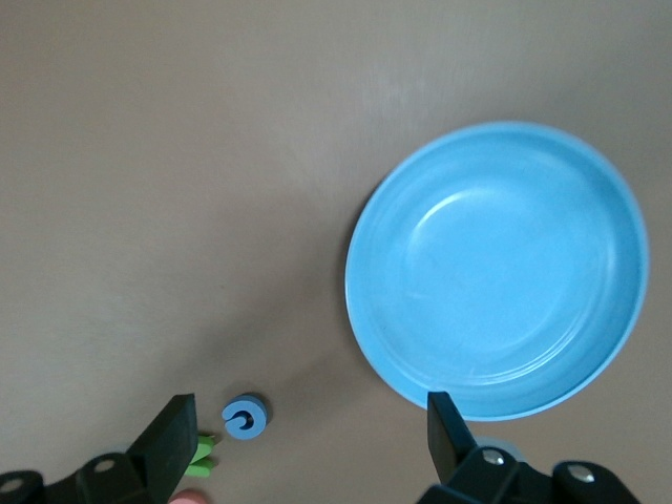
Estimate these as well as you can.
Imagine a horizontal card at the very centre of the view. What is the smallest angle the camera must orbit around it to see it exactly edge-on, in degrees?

81°

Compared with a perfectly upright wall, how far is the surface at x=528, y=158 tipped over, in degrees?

64°

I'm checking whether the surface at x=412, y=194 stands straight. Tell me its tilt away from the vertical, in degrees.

78°

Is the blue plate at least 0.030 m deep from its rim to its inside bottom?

nope

